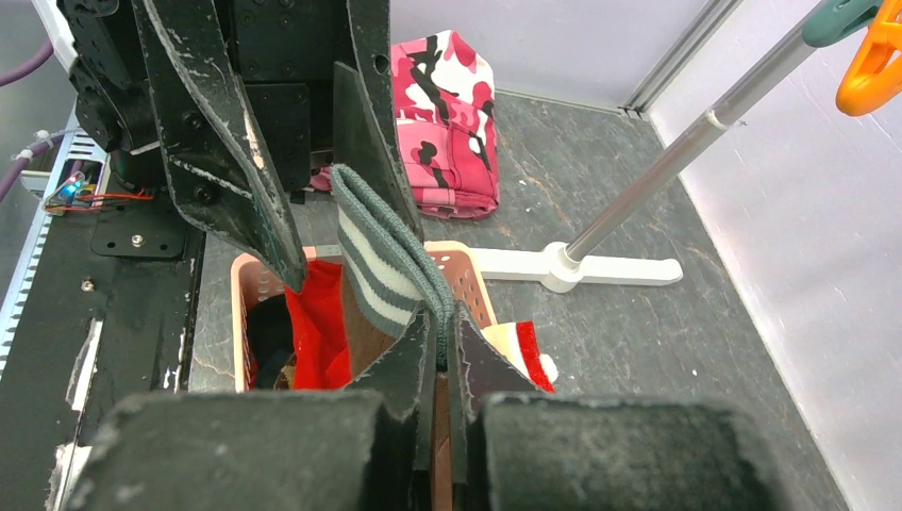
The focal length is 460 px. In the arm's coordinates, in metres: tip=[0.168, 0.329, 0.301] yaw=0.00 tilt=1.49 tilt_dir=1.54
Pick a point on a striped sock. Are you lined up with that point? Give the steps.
Striped sock: at (396, 279)
Where the gripper would land if lowered vertically: (326, 466)
Error right in the picture ≈ -0.018 m, ignoring height (the point only appears right of the landing spot because of the viewpoint)
Error up in the picture ≈ 0.004 m
Picture right, in the arm's axes = (cos(yaw), sin(yaw)) = (cos(0.00), sin(0.00)) = (1.000, 0.000)
Picture up, in the arm's axes = (-sin(yaw), cos(yaw)) = (0.000, 1.000)
Move = error right × picture right + error up × picture up = -0.018 × (1.000, 0.000) + 0.004 × (0.000, 1.000) = (-0.018, 0.004) m
New position = tip + move = (0.168, 0.329) + (-0.018, 0.004) = (0.150, 0.333) m
Distance to move = √((-0.018)² + 0.004²) = 0.018 m
Lined up (within 0.02 m)? 0.018 < 0.02, so yes
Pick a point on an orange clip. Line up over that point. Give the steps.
Orange clip: at (872, 80)
Where the gripper would land if lowered vertically: (326, 466)
Error right in the picture ≈ 0.125 m
Error up in the picture ≈ 0.067 m
Picture right, in the arm's axes = (cos(yaw), sin(yaw)) = (cos(0.00), sin(0.00)) = (1.000, 0.000)
Picture up, in the arm's axes = (-sin(yaw), cos(yaw)) = (0.000, 1.000)
Move = error right × picture right + error up × picture up = 0.125 × (1.000, 0.000) + 0.067 × (0.000, 1.000) = (0.125, 0.067) m
New position = tip + move = (0.168, 0.329) + (0.125, 0.067) = (0.293, 0.396) m
Distance to move = √(0.125² + 0.067²) = 0.142 m
Lined up before moving (within 0.02 m)? 0.142 ≥ 0.02, so no
